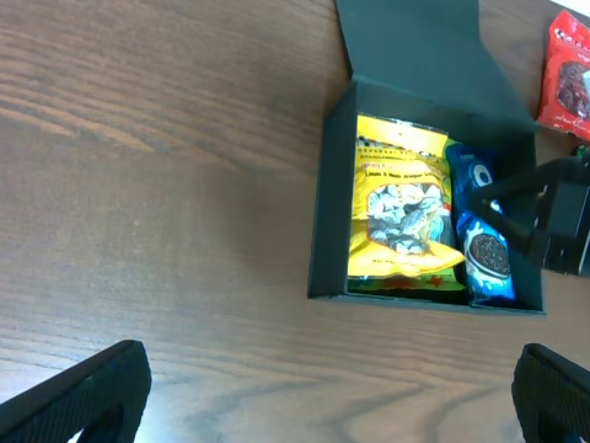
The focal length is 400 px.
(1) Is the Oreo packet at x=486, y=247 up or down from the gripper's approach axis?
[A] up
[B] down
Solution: B
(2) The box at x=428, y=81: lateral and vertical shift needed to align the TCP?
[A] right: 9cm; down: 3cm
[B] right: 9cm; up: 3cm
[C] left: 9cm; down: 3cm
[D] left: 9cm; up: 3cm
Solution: B
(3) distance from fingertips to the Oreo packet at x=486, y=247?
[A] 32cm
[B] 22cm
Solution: A
